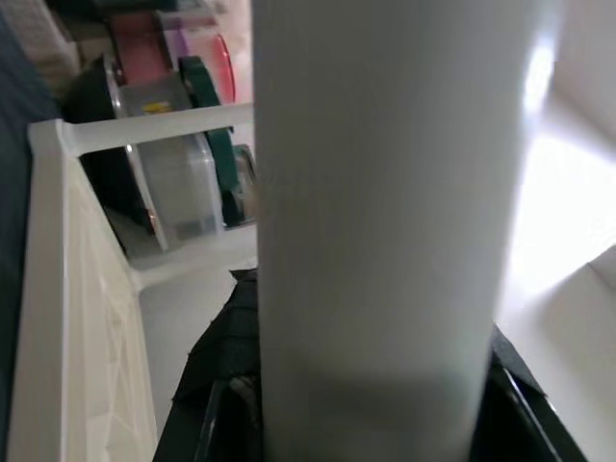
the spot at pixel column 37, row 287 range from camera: 12 in
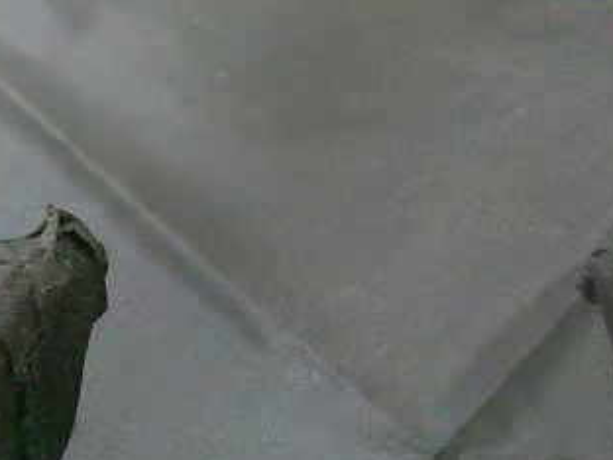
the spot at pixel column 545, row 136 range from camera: 9 in
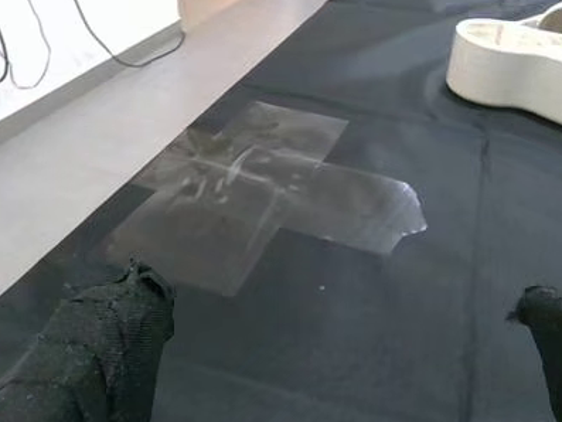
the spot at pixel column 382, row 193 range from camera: 11 in
